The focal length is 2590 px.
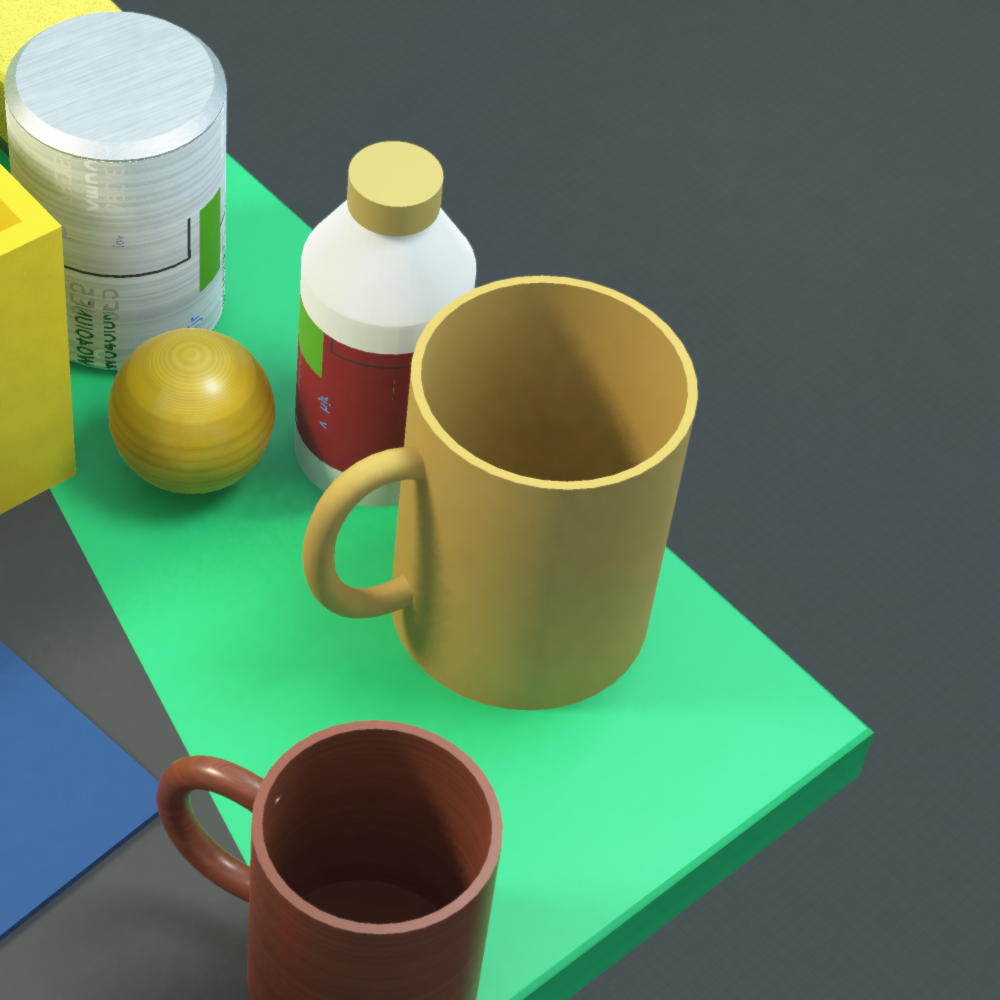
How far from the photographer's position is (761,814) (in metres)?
0.834

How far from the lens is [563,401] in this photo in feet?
2.818

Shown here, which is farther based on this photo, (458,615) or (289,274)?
(289,274)

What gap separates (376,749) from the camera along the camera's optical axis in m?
0.744

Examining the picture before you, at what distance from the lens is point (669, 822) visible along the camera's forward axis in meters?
0.827

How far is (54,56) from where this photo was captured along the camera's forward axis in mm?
870

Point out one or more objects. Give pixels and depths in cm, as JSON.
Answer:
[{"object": "mug", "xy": [508, 543], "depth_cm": 78.5}]

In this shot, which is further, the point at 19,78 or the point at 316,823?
the point at 19,78

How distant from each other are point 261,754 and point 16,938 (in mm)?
99

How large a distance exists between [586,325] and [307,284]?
3.62 inches

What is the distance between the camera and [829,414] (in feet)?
6.217

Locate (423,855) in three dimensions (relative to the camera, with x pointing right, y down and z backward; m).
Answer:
(-0.023, 0.107, -0.779)

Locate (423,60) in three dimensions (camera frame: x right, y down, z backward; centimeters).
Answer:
(-6.2, -35.8, -210.6)

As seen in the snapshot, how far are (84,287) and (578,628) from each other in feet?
0.710

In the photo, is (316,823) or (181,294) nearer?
(316,823)

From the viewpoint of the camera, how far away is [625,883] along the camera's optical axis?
0.811m

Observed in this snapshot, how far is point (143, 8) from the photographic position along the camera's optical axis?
2.117 meters

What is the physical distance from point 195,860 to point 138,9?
1.452 meters
